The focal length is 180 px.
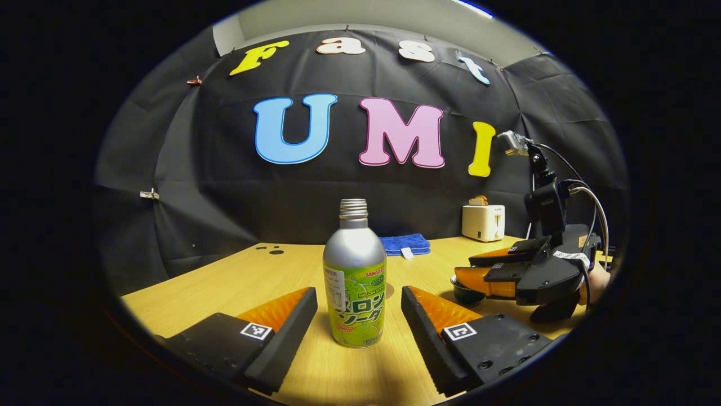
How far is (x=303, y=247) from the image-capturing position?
2.157 ft

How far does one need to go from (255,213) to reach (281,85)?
595 millimetres

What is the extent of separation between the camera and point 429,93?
60.7 cm

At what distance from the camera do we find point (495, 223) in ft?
1.980

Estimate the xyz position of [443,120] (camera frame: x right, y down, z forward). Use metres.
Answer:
(0.359, -0.420, 0.635)

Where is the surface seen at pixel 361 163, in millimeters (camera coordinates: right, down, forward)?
(8, -173, 628)

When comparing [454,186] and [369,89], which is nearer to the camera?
[369,89]

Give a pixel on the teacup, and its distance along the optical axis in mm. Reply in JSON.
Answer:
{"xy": [464, 292], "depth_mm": 217}

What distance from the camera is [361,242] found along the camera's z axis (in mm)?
155

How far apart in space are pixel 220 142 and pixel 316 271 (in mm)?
662

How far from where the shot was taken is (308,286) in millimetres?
348

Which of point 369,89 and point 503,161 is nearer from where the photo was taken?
point 369,89

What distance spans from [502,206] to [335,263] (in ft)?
2.541

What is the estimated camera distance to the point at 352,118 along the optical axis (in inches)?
23.16

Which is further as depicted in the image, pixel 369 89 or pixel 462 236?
pixel 462 236

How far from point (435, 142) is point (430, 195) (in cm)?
25.1

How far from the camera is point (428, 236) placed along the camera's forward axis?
0.750 metres

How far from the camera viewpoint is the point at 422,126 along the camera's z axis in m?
0.625
